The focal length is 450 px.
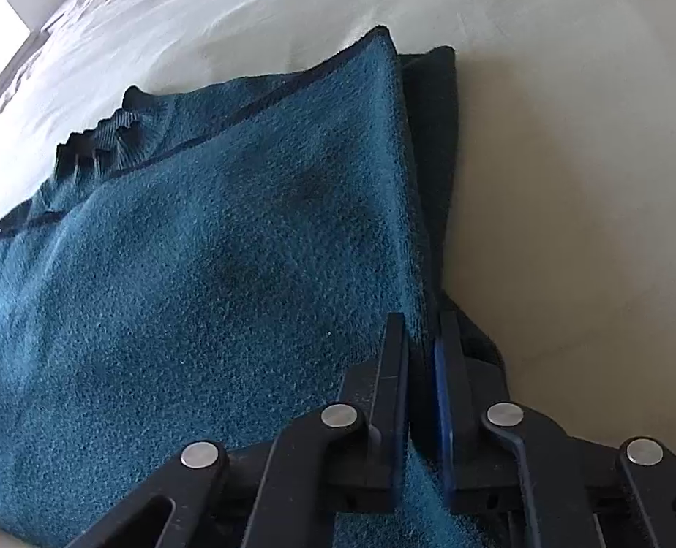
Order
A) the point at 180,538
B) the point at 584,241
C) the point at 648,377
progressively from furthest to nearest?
the point at 584,241, the point at 648,377, the point at 180,538

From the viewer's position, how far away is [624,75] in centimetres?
17.0

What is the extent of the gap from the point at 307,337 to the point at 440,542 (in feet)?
0.287

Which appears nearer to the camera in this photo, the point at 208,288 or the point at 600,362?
the point at 600,362

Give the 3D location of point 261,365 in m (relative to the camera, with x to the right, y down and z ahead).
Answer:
(-0.030, 0.036, 0.174)

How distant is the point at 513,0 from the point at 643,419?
0.801ft

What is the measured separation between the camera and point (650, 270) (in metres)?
0.133

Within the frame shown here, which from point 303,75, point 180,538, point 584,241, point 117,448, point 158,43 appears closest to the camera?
point 180,538

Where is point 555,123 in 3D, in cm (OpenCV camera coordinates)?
(9.6, -6.6, 17.7)

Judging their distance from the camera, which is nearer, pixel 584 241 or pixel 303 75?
pixel 584 241

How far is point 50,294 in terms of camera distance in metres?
0.260

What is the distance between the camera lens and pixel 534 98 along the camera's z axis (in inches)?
7.39

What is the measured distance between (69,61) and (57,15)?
60.71 inches

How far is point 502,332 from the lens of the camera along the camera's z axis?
0.496ft

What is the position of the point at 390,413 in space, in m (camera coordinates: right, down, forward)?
(0.010, 0.028, 0.087)

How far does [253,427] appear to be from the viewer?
165mm

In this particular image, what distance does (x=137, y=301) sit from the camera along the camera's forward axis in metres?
0.219

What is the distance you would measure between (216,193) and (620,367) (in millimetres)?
199

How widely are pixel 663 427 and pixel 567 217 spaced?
88 mm

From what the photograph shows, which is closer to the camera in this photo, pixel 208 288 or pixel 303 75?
pixel 208 288

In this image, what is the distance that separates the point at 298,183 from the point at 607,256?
136mm

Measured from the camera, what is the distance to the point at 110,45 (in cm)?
51.0

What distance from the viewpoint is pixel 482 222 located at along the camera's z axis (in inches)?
6.79
